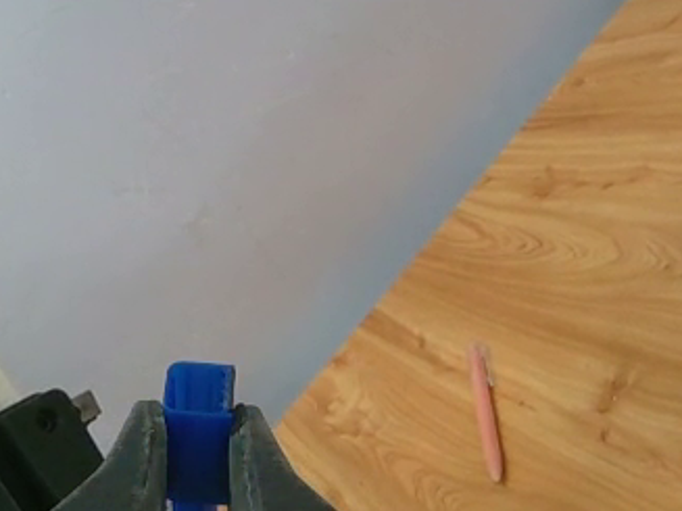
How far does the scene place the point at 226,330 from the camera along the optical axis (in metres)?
0.819

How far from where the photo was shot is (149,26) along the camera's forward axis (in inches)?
29.47

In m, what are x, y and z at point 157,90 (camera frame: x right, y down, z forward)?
(-0.174, -0.155, 0.759)

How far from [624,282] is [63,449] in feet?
1.487

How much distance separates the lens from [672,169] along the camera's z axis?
25.08 inches

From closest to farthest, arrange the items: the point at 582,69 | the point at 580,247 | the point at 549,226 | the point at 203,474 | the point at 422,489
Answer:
the point at 203,474 → the point at 422,489 → the point at 580,247 → the point at 549,226 → the point at 582,69

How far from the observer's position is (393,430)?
653 mm

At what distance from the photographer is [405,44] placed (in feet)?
2.787

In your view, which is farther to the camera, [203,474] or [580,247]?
[580,247]

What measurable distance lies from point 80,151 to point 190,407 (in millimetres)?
657

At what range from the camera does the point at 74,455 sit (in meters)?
0.225

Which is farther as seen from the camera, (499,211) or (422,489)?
(499,211)

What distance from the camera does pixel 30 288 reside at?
737 millimetres

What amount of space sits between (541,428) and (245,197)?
1.263 ft

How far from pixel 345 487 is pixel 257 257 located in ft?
0.882

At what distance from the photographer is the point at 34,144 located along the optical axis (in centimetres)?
72.2

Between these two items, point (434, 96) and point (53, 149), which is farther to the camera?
point (434, 96)

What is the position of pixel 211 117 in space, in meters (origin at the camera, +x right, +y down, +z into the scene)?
(-0.126, -0.132, 0.783)

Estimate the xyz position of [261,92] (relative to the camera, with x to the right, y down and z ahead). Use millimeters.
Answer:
(-79, -157, 799)

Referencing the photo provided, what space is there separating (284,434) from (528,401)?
10.83 inches

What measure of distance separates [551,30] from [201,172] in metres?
0.404

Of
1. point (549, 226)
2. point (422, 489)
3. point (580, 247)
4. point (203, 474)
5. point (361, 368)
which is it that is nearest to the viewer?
point (203, 474)

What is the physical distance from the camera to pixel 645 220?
0.620 m
